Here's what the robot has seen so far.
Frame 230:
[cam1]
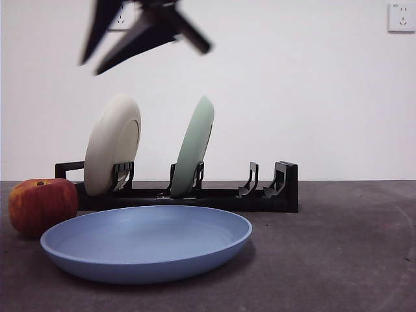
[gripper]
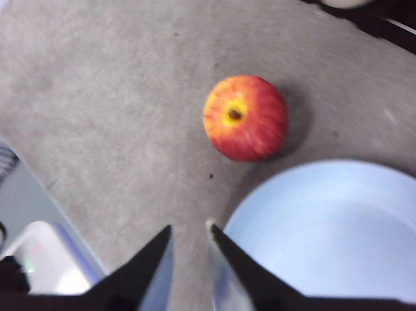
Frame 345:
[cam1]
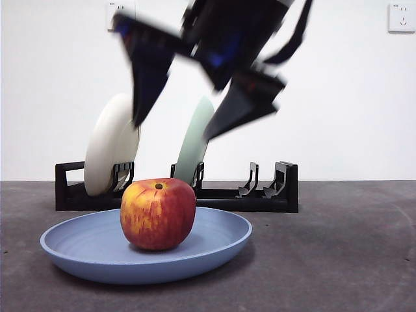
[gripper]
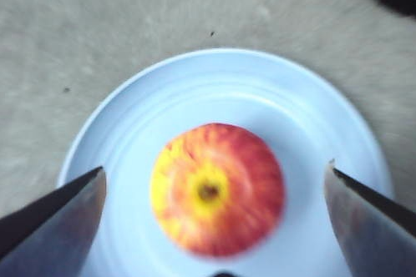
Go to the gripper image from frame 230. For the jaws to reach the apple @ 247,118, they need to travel 4 centimetres right, 2 centimetres up and 14 centimetres forward.
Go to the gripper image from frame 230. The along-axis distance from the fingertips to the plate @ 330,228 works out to 12 centimetres.
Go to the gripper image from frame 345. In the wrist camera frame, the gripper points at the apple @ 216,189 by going down.
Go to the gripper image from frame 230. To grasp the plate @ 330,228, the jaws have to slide right.
